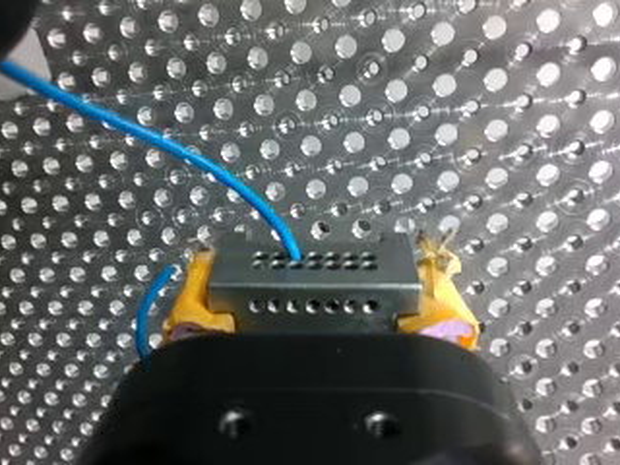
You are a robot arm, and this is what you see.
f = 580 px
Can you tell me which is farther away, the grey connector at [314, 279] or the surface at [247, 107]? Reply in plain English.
Of the grey connector at [314, 279] and the surface at [247, 107], the one sitting further away is the surface at [247, 107].

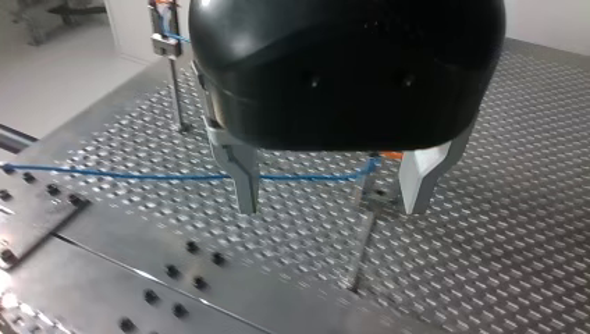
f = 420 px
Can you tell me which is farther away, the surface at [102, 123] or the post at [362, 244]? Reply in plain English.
Of the surface at [102, 123] and the post at [362, 244], the one sitting further away is the surface at [102, 123].

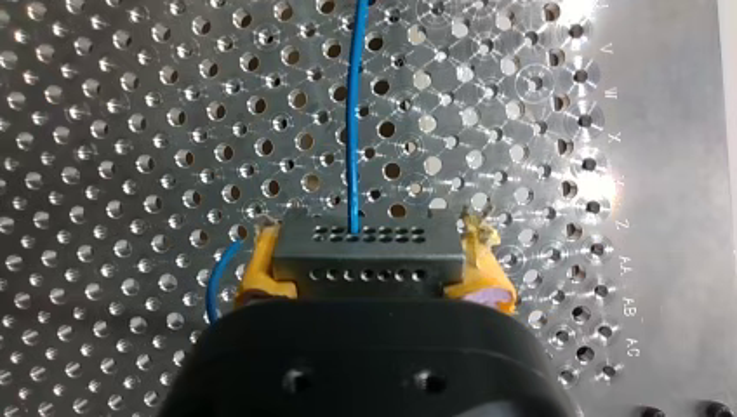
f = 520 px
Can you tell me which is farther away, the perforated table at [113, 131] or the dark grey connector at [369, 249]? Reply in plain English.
Of the perforated table at [113, 131] and the dark grey connector at [369, 249], the one sitting further away is the perforated table.

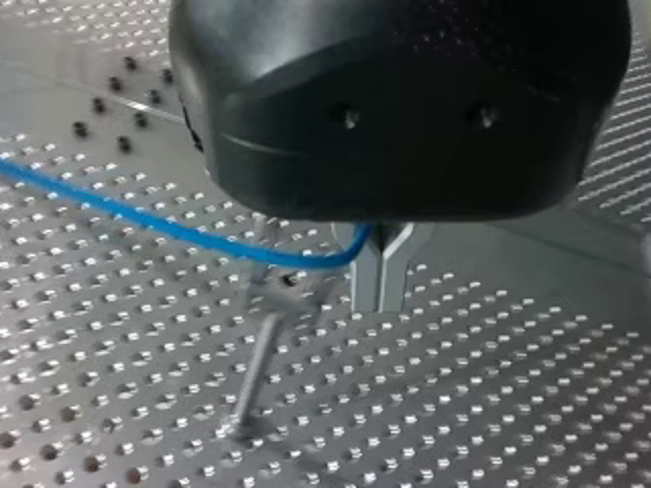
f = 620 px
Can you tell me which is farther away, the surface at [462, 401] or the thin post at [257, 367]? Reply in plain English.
Of the surface at [462, 401] and the thin post at [257, 367], the one sitting further away is the surface at [462, 401].

